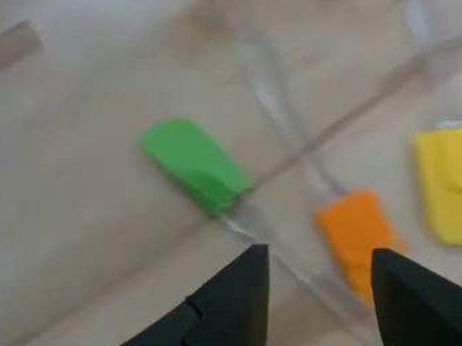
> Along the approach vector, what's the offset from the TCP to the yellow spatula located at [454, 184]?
139 mm
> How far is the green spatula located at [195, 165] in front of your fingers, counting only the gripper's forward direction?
148 mm
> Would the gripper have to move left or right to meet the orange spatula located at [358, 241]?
Right
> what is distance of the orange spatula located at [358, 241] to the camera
242 mm
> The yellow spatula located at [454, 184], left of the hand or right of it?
Right
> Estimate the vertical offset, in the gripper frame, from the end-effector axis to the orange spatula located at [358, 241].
Down by 54 mm
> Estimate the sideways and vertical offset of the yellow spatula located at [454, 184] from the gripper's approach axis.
Right by 89 mm, down by 27 mm
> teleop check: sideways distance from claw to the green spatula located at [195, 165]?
Left by 60 mm
